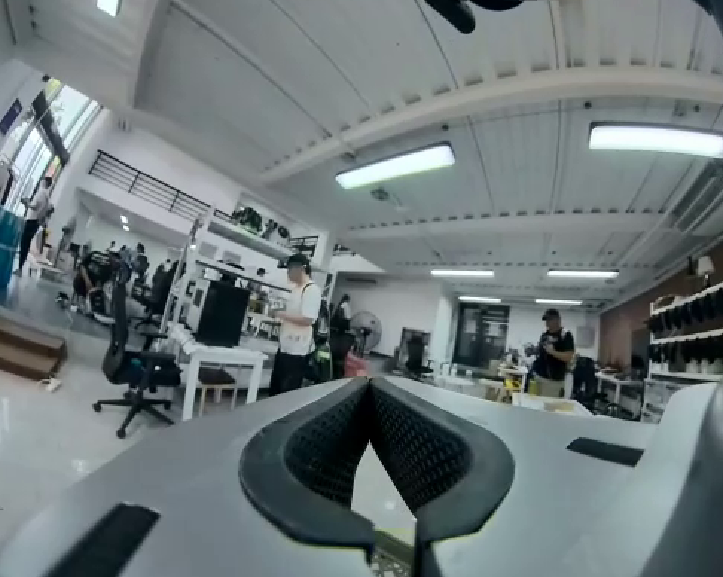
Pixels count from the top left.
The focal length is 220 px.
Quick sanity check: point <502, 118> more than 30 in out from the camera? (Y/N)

Y.

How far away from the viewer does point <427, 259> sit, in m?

4.880 m.

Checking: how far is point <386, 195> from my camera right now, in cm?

221.8 cm.

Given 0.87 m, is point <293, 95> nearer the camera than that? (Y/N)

N.

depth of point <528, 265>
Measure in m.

3.878 m.

